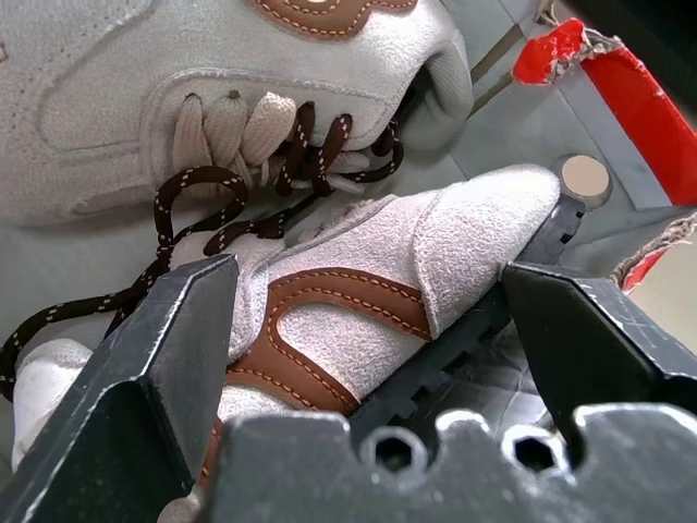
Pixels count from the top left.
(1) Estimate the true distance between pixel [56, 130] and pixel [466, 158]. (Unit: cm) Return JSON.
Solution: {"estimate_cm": 15.4}
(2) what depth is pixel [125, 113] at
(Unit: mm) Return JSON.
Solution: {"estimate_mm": 101}
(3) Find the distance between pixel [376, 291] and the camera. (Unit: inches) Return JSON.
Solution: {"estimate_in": 4.2}
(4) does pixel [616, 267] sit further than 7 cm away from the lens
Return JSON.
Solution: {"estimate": true}
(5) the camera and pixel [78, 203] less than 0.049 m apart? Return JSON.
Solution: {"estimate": false}
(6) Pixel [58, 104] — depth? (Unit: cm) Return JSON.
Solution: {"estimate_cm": 9.4}
